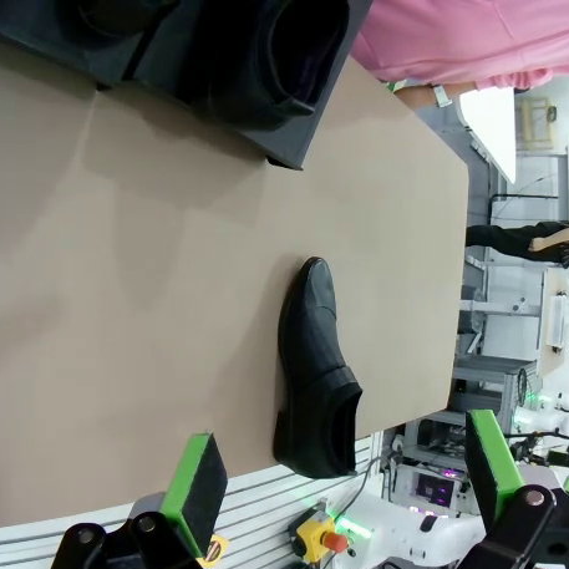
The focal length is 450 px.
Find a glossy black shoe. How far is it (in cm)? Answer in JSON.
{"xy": [314, 435], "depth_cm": 50.4}
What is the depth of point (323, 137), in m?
0.58
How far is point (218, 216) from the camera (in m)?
0.46
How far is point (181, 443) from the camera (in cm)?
43.6
